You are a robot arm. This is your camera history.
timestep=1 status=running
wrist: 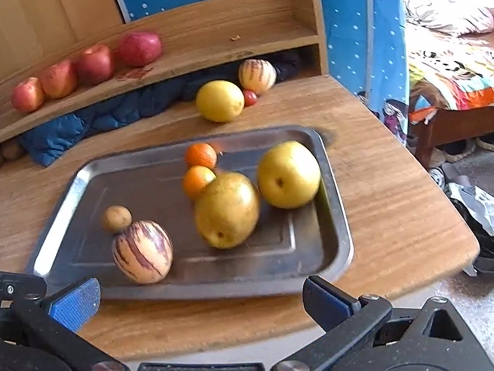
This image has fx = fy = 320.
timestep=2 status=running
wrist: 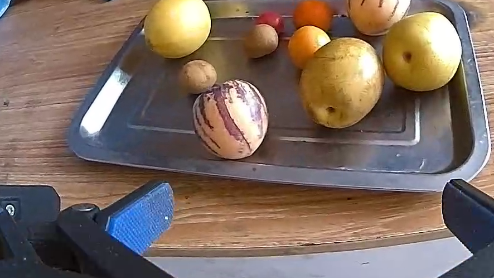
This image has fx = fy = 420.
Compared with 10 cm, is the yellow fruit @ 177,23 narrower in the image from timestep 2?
Yep
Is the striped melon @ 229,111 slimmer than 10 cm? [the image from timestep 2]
Yep
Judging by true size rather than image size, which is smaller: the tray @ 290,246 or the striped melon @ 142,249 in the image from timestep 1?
The striped melon
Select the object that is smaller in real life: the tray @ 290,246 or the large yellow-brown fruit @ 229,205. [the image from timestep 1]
The large yellow-brown fruit
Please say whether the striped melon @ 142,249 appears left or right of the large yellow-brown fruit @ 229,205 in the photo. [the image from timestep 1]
Left
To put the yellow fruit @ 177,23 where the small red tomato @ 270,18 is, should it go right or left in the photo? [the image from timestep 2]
Right
